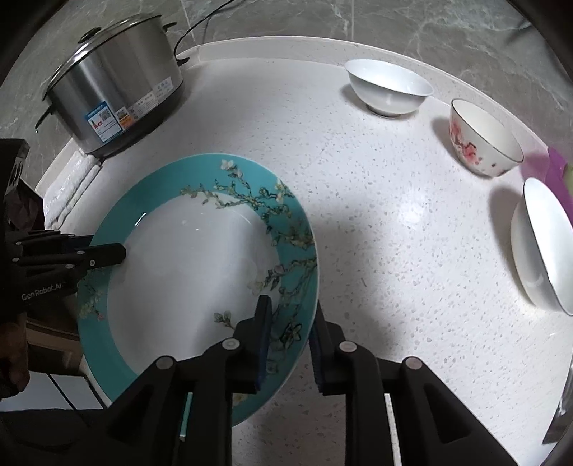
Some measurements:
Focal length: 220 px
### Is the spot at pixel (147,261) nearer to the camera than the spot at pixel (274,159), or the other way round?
The spot at pixel (147,261)

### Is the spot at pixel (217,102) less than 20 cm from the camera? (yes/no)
No

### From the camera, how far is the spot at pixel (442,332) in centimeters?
13.1 cm

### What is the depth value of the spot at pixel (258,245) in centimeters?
16.2 cm

